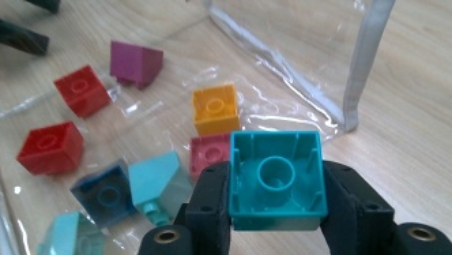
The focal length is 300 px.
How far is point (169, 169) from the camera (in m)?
0.18
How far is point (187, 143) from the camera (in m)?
0.23
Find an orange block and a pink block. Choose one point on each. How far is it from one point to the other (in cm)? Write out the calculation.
Orange block: at (213, 98), depth ≈ 22.5 cm
Pink block: at (135, 59), depth ≈ 24.5 cm
Difference across the image ≈ 7.7 cm
Depth difference = 24.5 - 22.5 = 2.0 cm
Total distance = √(difference across the image² + depth difference²) = √(7.7² + 2.0²) = 8.0 cm
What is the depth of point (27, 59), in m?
0.30
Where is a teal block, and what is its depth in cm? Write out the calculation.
Pixel: (277, 197)
Opposite edges: (278, 132), (278, 229)
Span in the image = 229 - 132 = 97 px
Actual span ≈ 3.3 cm
Distance from the camera = focal length · actual span / span in the image = 300 · 3.3 / 97 = 10.2 cm
